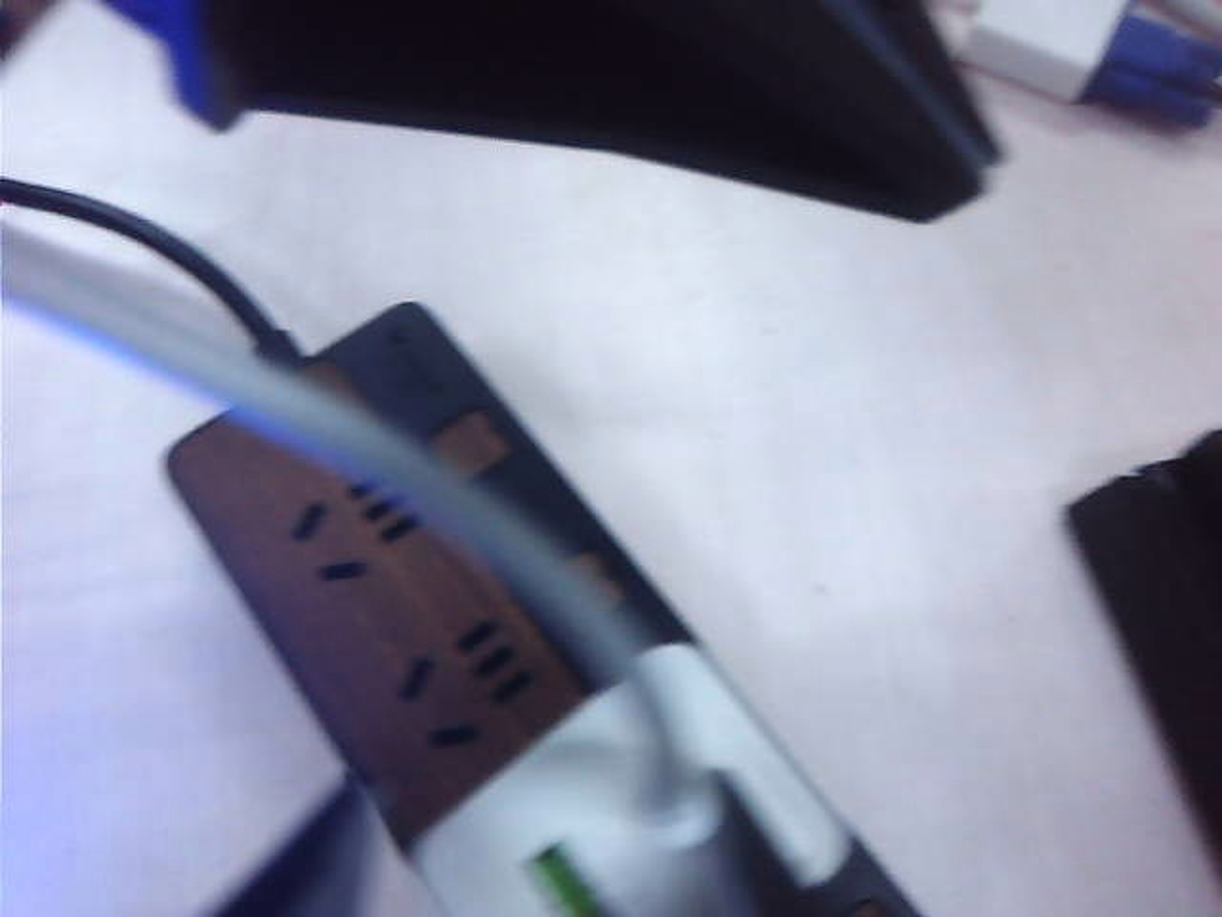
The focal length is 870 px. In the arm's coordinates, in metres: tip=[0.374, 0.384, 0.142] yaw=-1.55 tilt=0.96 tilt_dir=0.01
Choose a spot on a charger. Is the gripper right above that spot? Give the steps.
Charger: pixel (631, 805)
Where the gripper would land: (565, 808)
Offset right in the picture ≈ 0.012 m
Offset up in the picture ≈ 0.001 m
Picture right, in the arm's axes = (cos(yaw), sin(yaw)) = (cos(-1.55), sin(-1.55)) = (0.021, -1.000)
Picture up, in the arm's axes = (-sin(yaw), cos(yaw)) = (1.000, 0.021)
Move = offset right × picture right + offset up × picture up = 0.012 × (0.021, -1.000) + 0.001 × (1.000, 0.021) = (0.001, -0.012) m
New position = tip + move = (0.374, 0.384) + (0.001, -0.012) = (0.375, 0.372) m
Distance to move = √(0.001² + (-0.012)²) = 0.012 m
Lined up (within 0.02 m)? 0.012 < 0.02, so yes
